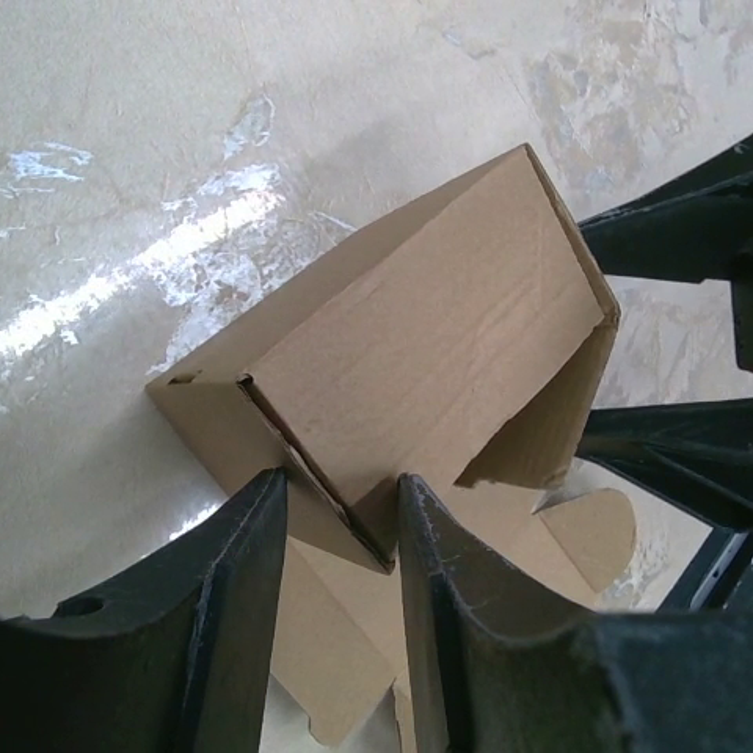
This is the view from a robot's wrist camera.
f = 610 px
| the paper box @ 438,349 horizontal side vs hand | right |
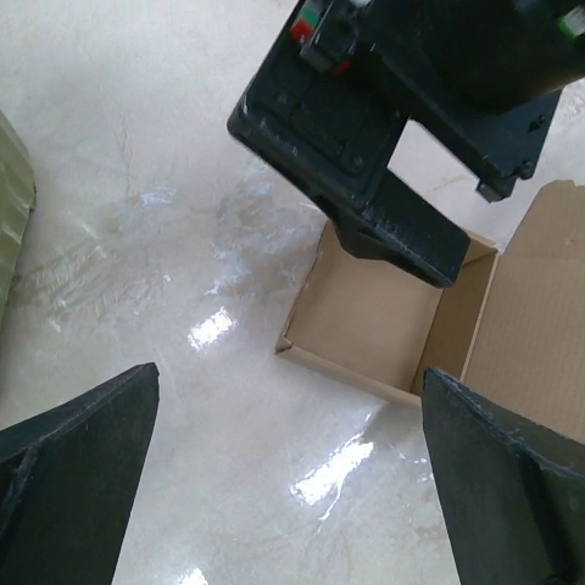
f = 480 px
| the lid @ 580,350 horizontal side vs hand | right |
